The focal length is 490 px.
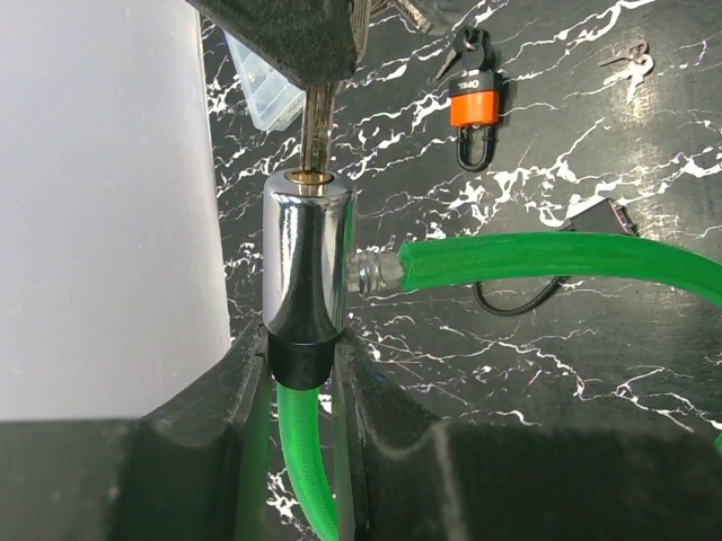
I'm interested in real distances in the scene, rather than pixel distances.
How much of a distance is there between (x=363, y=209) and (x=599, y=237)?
0.428 m

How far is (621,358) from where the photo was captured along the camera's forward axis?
1.303 feet

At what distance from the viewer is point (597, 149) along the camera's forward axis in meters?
0.404

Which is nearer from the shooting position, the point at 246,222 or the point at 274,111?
the point at 274,111

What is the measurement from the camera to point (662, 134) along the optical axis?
376mm

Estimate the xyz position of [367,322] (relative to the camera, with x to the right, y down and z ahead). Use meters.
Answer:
(0.005, 0.060, 0.562)

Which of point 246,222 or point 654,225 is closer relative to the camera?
point 654,225

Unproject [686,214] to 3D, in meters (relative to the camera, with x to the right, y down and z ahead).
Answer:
(0.229, -0.039, 0.369)

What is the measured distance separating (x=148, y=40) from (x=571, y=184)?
65.7 centimetres

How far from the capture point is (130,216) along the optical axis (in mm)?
671

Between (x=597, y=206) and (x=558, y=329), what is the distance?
105mm

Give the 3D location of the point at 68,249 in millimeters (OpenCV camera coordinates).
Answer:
(-385, -28, 602)

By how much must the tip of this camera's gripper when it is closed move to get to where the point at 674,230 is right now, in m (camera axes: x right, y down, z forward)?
(0.242, -0.048, 0.225)

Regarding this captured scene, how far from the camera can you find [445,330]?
0.496m

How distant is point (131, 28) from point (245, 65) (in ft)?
0.791

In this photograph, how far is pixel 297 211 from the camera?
0.104 metres

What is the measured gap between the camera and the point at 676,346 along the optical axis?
1.226ft

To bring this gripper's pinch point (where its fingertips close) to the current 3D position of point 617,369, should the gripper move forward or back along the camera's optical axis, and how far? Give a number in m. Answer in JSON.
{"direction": "forward", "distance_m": 0.251}

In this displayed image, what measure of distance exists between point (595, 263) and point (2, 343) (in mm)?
633

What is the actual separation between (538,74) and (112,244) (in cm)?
55.5

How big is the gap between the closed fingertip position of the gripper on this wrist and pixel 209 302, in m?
0.643

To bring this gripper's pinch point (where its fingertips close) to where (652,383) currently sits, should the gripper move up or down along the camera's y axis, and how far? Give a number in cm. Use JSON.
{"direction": "down", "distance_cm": 6.5}

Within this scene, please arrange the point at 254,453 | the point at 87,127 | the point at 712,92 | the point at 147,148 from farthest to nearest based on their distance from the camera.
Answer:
the point at 147,148
the point at 87,127
the point at 712,92
the point at 254,453

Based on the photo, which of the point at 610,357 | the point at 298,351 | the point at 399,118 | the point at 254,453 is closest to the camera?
the point at 254,453

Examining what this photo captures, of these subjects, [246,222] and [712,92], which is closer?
[712,92]

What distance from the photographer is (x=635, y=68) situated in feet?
1.264

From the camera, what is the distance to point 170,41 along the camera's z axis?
0.758 m
